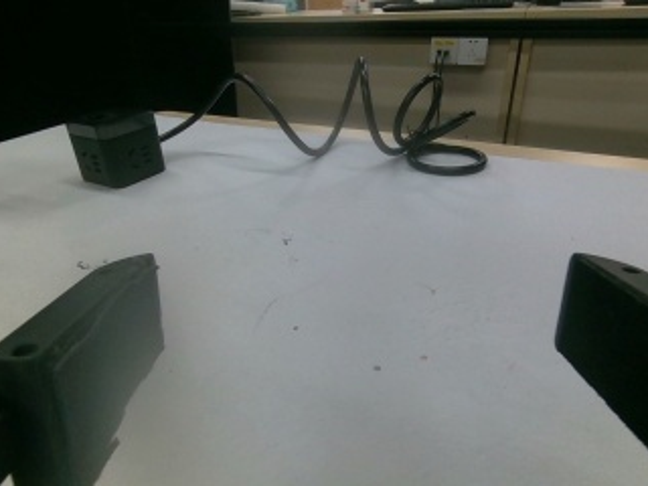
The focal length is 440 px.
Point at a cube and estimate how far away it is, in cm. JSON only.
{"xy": [116, 146], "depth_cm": 37.1}
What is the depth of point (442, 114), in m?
1.480
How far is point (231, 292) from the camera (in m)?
0.245
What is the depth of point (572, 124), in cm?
132.2
